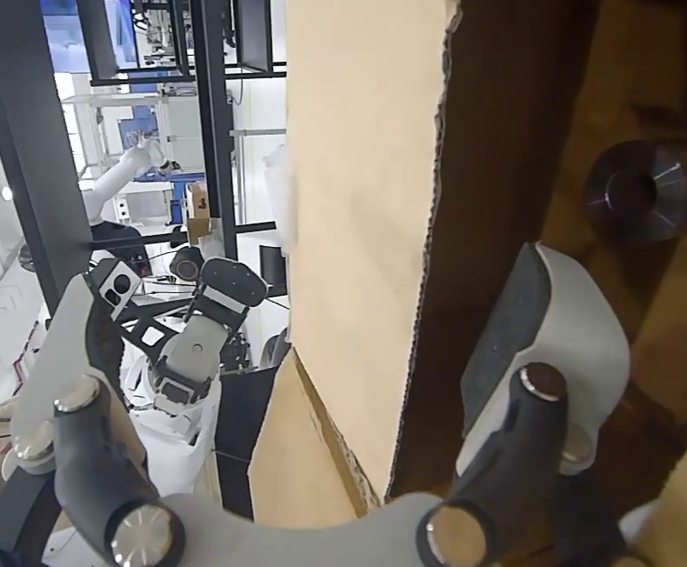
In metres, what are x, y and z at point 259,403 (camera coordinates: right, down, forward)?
(-0.188, 0.267, 0.946)

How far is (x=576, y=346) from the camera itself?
0.075 metres

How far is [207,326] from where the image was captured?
36.8 cm

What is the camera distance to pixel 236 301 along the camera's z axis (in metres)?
0.367

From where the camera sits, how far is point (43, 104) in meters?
0.717

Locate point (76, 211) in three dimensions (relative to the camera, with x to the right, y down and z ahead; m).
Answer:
(-0.590, -0.147, 0.873)

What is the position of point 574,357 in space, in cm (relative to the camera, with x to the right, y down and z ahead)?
(3.9, 1.3, 7.5)

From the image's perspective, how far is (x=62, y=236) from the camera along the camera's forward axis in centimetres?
76.7

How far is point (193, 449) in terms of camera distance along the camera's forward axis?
0.517 meters

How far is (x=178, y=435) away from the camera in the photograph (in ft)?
1.646

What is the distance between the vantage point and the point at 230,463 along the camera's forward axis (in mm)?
884

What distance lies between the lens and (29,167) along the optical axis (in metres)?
0.647
